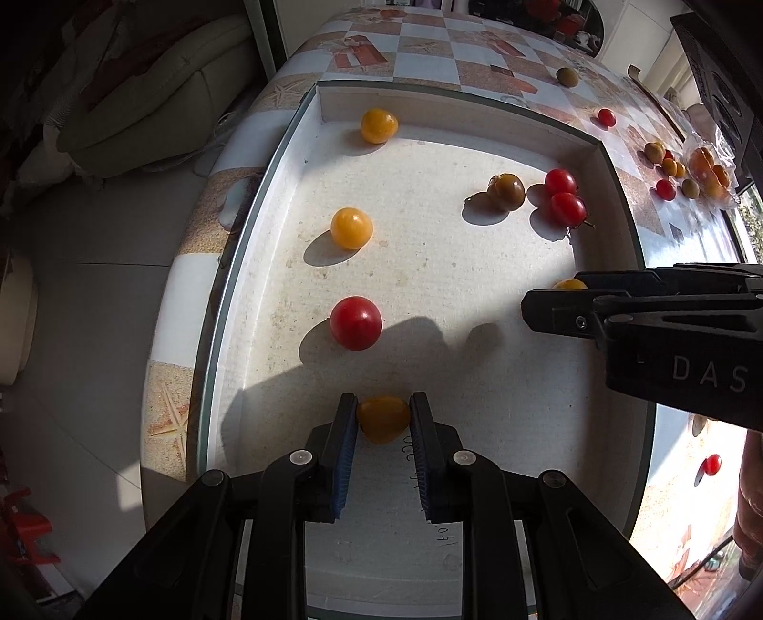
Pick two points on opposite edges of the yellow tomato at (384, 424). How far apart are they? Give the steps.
True size ≈ 2.0 cm
Edges: (380, 395), (388, 443)
Size in pixels = √((388 - 380)² + (443 - 395)²) = 49 px
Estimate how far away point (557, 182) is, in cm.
14.6
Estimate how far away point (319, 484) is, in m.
0.072
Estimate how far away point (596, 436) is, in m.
0.126
